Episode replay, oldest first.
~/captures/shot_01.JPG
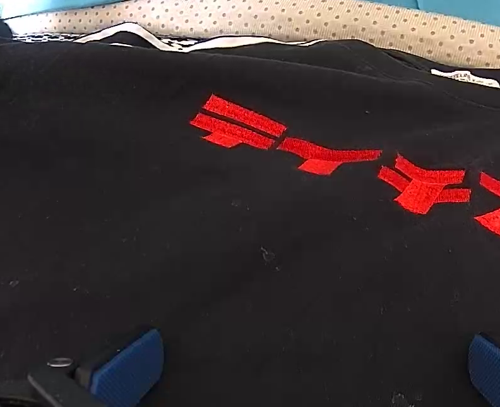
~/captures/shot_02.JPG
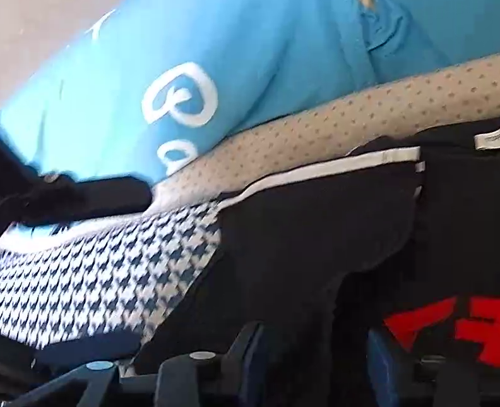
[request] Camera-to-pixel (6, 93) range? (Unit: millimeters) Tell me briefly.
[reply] The z-distance from the camera to pixel (6, 93) is 864 mm.
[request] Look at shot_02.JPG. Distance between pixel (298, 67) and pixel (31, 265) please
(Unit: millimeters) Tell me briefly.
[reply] As the crow flies, pixel (298, 67) to pixel (31, 265) is 405 mm.
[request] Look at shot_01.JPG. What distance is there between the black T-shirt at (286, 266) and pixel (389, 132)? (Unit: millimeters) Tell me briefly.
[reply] Taking depth into account, the black T-shirt at (286, 266) and pixel (389, 132) are 89 mm apart.
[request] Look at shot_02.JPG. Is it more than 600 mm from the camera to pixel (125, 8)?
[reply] Nope
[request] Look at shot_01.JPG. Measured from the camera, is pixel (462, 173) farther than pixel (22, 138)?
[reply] Nope
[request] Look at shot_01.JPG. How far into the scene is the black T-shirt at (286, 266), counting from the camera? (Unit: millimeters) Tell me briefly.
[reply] In camera coordinates, the black T-shirt at (286, 266) has a depth of 166 mm.
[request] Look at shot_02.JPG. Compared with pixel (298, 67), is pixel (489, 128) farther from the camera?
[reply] Nope
